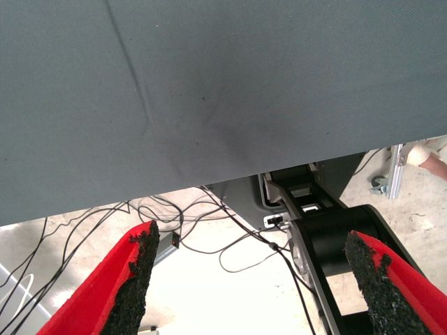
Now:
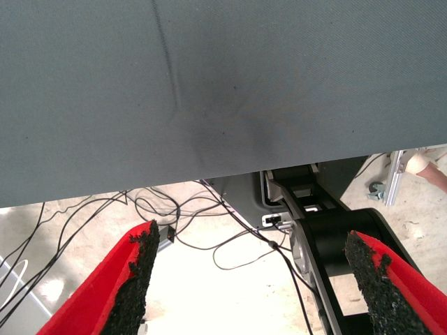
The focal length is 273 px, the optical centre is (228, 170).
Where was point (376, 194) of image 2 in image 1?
[379, 188]
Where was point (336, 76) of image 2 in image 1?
[304, 80]
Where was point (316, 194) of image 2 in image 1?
[315, 193]
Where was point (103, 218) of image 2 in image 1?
[108, 227]
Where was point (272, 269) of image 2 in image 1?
[279, 269]
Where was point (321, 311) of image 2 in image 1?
[320, 312]
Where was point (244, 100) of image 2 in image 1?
[214, 110]
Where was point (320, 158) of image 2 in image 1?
[298, 161]
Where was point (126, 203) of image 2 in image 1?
[128, 212]
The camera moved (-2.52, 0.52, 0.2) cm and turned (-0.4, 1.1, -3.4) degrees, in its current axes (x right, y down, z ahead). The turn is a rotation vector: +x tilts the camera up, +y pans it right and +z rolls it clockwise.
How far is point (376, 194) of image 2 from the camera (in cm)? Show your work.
Same point in image 1: (379, 188)
Lens distortion: small
Corrected for the turn = (379, 188) rotated by (0.4, -1.1, 3.4) degrees = (371, 195)
Parallax in x = 371 - 376 = -5 px, too small to triangulate
Depth by eye: about 135.5 cm
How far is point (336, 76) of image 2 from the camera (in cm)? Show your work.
Same point in image 1: (304, 80)
Lens distortion: small
Corrected for the turn = (304, 80) rotated by (0.4, -1.1, 3.4) degrees = (304, 83)
Parallax in x = 304 - 336 = -32 px
Pixels from centre = 304 - 228 = 76 px
Depth = (focal length * move right - pixels from centre * move ahead) / parallax = (273 * (-2.52) - 76 * 0.2) / (-32) = (-687.96 - 15.2) / (-32) = -703.16 / (-32) = 22.0 cm
